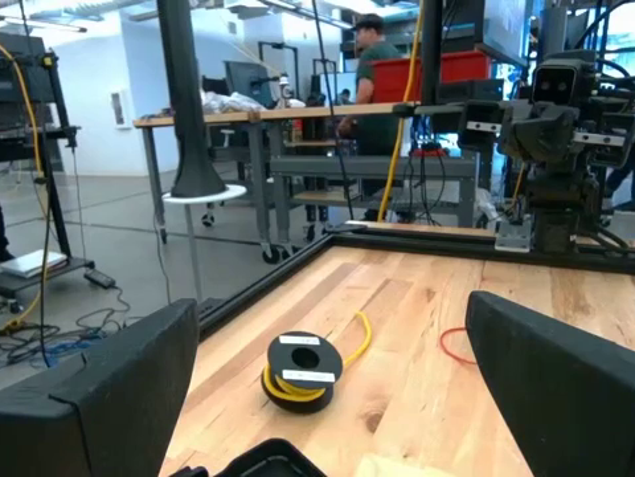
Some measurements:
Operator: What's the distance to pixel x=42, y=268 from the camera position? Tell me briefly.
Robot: The distance between the lens and pixel x=42, y=268 is 222.8 cm.
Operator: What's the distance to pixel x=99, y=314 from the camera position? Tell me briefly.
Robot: The distance between the lens and pixel x=99, y=314 is 225.3 cm.
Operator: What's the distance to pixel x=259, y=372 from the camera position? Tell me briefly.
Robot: The distance between the lens and pixel x=259, y=372 is 43.2 cm.
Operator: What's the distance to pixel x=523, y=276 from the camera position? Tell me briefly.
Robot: The distance between the lens and pixel x=523, y=276 is 64.2 cm.
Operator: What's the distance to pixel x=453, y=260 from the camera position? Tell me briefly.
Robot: The distance between the lens and pixel x=453, y=260 is 71.6 cm.
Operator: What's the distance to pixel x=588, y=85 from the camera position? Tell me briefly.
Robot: The distance between the lens and pixel x=588, y=85 is 50.8 cm.
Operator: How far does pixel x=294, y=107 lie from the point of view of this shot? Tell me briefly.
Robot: Relative to the camera, pixel x=294, y=107 sits at a depth of 251.7 cm.
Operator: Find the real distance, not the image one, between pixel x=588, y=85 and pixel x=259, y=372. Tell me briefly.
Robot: Measured point to point, pixel x=588, y=85 and pixel x=259, y=372 are 49.1 cm apart.
